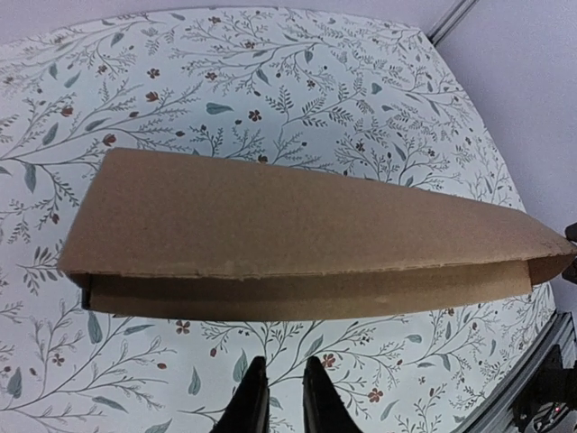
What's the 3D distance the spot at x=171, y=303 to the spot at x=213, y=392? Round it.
Estimated: 20 cm.

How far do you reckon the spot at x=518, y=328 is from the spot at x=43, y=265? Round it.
About 66 cm apart.

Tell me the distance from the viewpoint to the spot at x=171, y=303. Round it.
About 10 cm from the camera.

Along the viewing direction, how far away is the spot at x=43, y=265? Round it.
It's about 23 cm away.

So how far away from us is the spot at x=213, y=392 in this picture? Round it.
It's about 24 cm away.

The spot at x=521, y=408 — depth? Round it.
Around 33 cm.

